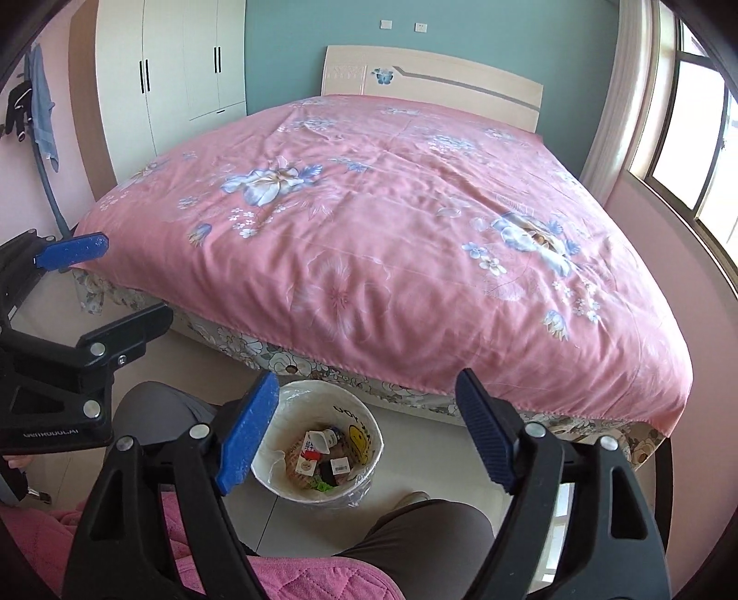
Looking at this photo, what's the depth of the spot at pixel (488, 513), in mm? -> Roughly 585 mm from the viewpoint.
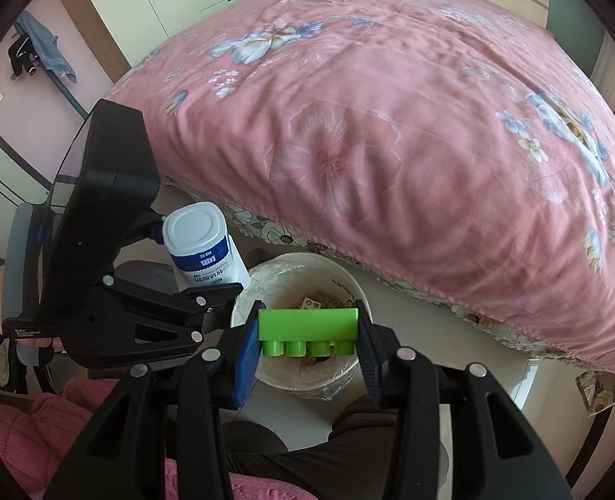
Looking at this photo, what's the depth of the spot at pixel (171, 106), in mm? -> Roughly 312 mm from the viewpoint.
